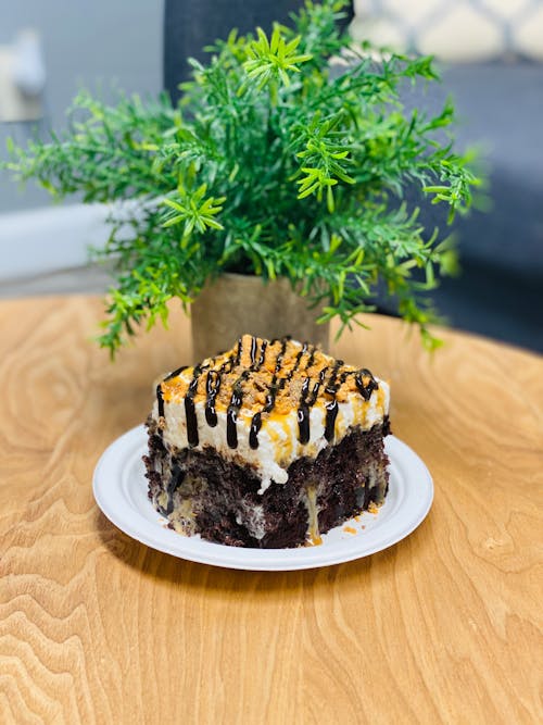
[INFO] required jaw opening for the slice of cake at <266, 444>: 106 mm
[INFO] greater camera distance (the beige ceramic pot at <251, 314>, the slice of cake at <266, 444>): The beige ceramic pot
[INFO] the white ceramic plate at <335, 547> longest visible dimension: 162 mm
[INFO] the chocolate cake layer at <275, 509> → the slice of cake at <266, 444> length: 37 mm
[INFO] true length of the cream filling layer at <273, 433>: 106 mm
